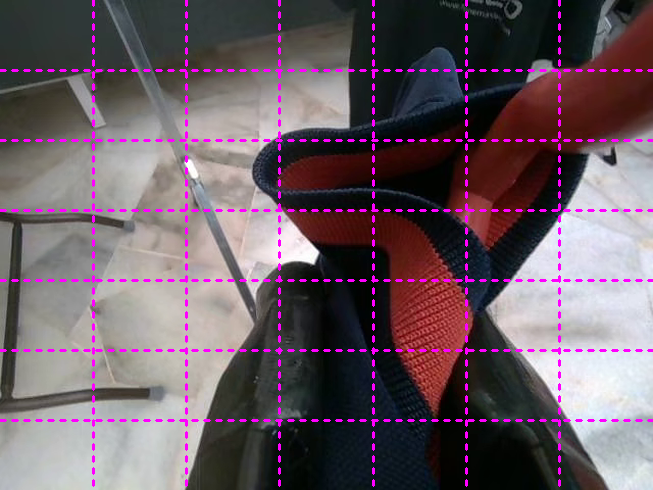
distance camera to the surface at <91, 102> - 1228 mm
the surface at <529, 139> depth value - 59 mm
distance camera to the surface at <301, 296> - 70 mm
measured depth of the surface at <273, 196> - 68 mm
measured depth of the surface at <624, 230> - 1028 mm
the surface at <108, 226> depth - 1043 mm
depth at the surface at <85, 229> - 1037 mm
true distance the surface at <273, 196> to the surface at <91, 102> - 1421 mm
